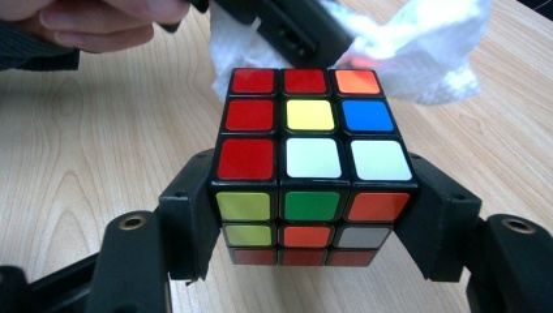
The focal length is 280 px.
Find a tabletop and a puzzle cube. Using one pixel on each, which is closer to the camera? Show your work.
Tabletop: at (80, 162), depth ≈ 18.5 cm
Puzzle cube: at (311, 162), depth ≈ 6.9 cm
Compare the depths: 6.9 < 18.5
Closer: puzzle cube
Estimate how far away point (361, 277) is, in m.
0.15
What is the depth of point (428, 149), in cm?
19.9
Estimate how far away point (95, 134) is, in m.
0.20
